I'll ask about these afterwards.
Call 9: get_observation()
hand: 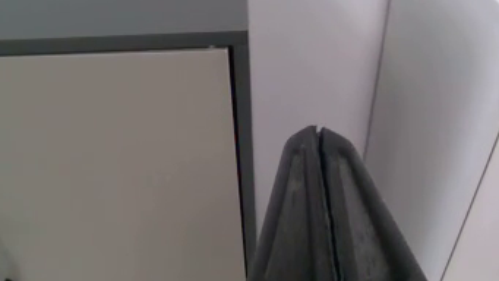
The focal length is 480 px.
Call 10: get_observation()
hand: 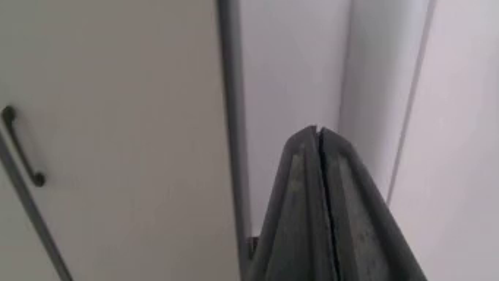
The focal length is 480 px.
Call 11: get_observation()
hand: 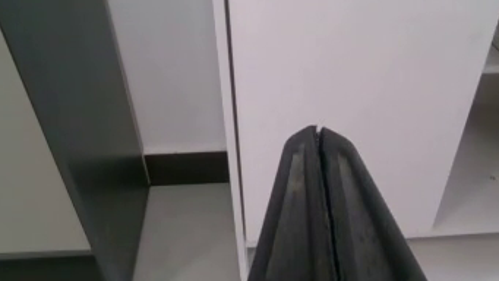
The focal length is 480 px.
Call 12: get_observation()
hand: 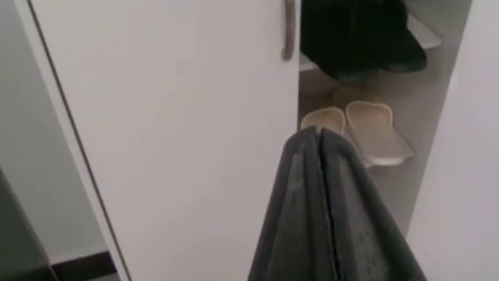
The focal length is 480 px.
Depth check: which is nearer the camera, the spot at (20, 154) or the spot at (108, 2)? The spot at (108, 2).
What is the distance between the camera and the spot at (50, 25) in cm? The camera is 45.2 centimeters from the spot at (50, 25).
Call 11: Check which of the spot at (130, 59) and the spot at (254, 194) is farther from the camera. That's the spot at (130, 59).
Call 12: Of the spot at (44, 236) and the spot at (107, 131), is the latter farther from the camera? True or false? False.
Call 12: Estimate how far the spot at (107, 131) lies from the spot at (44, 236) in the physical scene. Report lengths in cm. It's about 58.7 centimeters.
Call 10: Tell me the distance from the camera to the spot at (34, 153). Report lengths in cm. Close to 56.6 centimeters.
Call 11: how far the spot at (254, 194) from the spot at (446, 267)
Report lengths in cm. Close to 38.2 centimeters.
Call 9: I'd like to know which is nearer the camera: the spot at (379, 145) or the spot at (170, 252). I'd say the spot at (170, 252).
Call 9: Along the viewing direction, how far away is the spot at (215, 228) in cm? Looks like 40.3 centimeters.
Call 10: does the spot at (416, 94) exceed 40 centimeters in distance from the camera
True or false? True.
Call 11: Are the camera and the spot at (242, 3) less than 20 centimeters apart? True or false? False.
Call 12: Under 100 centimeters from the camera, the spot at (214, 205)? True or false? True.
